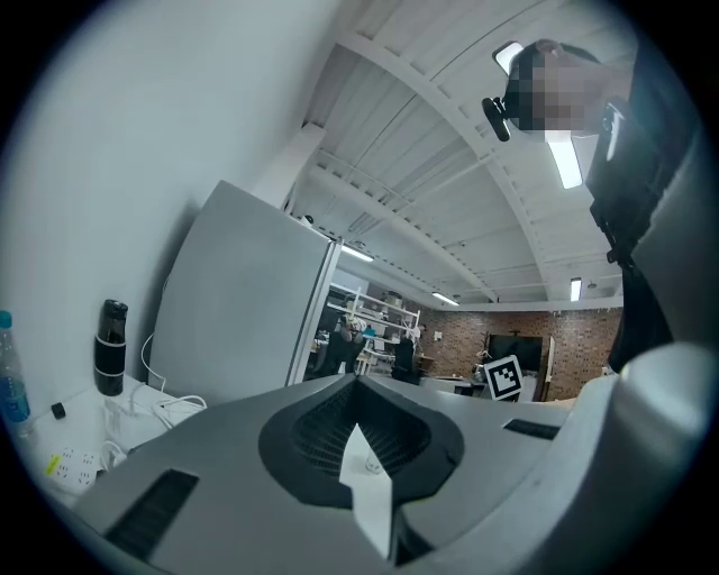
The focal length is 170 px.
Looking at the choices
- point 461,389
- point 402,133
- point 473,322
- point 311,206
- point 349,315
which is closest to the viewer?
point 461,389

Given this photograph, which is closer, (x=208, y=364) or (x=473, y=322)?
(x=208, y=364)

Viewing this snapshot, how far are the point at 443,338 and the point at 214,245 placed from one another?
5101mm

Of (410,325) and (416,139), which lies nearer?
(416,139)

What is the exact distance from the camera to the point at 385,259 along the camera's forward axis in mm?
4139

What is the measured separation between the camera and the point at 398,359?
119.12 inches

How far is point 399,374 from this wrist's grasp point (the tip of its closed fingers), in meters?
3.268

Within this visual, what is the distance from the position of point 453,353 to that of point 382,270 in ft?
9.664

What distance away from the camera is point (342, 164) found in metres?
1.865

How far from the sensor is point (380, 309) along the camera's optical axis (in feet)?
13.549

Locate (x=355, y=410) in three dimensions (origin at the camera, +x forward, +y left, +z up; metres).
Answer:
(0.094, 0.003, -0.080)

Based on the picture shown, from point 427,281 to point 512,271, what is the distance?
207.1cm

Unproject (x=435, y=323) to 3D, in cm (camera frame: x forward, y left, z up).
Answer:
(467.8, -218.8, -113.5)

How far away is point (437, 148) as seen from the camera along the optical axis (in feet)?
4.440

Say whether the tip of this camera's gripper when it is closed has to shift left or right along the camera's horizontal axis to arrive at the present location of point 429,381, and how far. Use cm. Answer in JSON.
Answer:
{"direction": "right", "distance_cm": 12.1}

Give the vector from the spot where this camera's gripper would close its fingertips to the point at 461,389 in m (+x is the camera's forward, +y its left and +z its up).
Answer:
(0.141, -0.172, -0.133)

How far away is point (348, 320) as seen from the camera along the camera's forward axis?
80.98 inches

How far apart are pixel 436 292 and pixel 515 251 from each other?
2.133m

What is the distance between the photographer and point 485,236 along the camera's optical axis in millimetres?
2301

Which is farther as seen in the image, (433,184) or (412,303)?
(412,303)

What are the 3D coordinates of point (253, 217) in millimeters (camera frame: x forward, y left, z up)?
(527, 382, 243)

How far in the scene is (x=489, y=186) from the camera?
4.982 feet

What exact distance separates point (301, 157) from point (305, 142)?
22.4 cm

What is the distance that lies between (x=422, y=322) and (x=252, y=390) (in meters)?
4.934

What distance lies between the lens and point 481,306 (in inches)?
155.33

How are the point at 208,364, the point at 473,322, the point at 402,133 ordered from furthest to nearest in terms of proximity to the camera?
the point at 473,322, the point at 402,133, the point at 208,364

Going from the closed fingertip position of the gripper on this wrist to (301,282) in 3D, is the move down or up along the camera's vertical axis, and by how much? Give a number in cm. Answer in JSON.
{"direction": "up", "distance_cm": 6.4}
